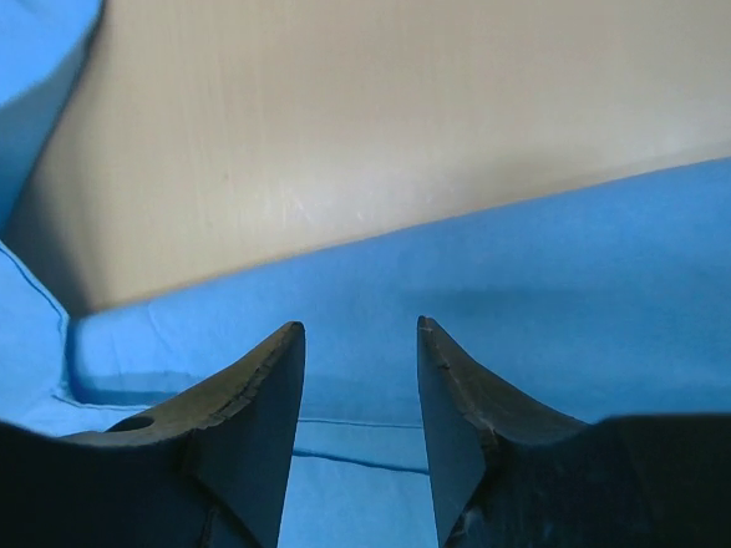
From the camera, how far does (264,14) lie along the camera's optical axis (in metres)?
0.209

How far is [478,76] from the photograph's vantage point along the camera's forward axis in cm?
18.2

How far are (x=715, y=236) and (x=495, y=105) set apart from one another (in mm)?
87

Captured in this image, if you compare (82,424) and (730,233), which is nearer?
(730,233)

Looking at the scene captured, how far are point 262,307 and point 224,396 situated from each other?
0.136 m

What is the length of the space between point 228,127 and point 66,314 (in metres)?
0.132

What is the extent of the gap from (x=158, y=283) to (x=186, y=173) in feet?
0.189

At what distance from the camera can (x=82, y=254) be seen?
0.871 ft

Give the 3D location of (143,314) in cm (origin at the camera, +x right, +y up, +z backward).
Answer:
(-11.1, -2.0, -24.7)

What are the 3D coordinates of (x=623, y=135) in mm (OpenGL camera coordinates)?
(90, 49, -168)

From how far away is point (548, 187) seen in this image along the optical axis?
0.179 m

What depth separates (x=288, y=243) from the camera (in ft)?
0.724

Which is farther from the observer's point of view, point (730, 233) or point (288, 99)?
point (288, 99)

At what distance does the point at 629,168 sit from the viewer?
0.169 meters

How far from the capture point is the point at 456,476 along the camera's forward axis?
7.6cm

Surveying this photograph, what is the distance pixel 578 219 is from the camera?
17.0cm

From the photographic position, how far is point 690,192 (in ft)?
0.512

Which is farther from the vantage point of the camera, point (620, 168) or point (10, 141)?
point (10, 141)

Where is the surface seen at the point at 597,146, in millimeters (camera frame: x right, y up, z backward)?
(82, 45, -172)

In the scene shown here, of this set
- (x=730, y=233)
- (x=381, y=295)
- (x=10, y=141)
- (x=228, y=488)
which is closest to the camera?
(x=228, y=488)

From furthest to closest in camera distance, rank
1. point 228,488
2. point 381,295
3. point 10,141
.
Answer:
point 10,141 > point 381,295 > point 228,488

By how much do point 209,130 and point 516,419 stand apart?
20.0 cm

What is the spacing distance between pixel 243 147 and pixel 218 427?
173 mm
